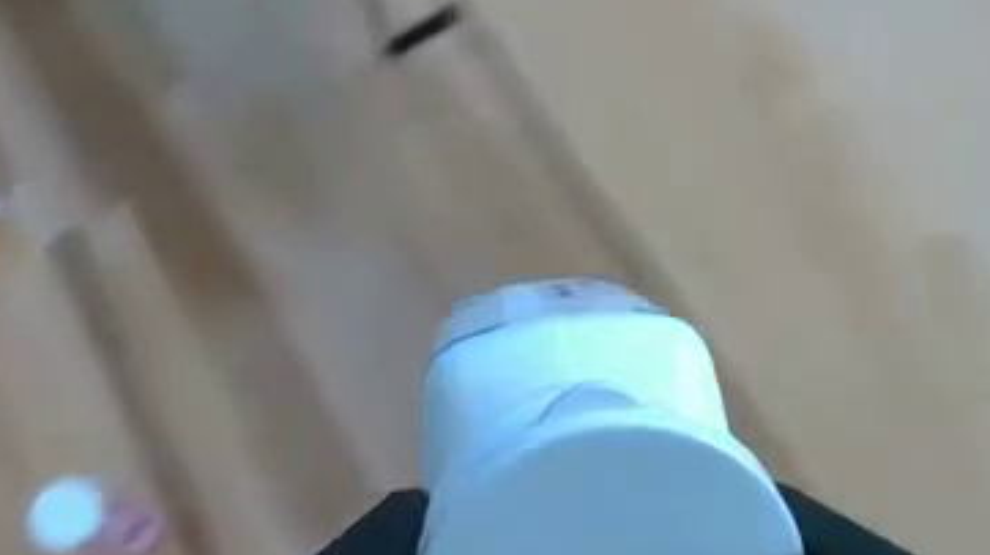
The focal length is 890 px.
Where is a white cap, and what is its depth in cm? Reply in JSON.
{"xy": [67, 518], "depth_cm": 33.3}
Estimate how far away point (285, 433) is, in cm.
40.4
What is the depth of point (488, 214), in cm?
43.2
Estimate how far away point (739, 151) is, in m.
0.266
